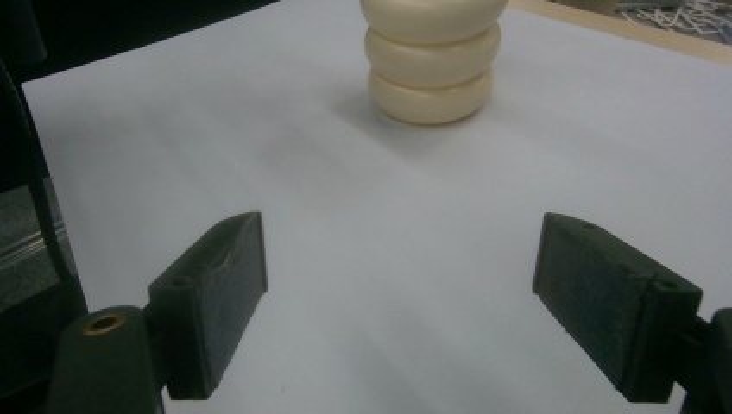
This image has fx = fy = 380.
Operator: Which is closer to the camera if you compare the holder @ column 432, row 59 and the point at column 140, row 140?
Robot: the holder @ column 432, row 59
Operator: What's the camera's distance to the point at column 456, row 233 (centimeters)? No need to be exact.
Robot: 23 cm
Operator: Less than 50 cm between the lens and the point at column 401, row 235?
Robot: yes
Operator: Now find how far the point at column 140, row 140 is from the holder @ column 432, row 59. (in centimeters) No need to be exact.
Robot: 25 cm
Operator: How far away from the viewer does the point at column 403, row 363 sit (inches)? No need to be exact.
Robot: 7 in
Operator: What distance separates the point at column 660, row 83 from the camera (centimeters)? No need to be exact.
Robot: 32 cm
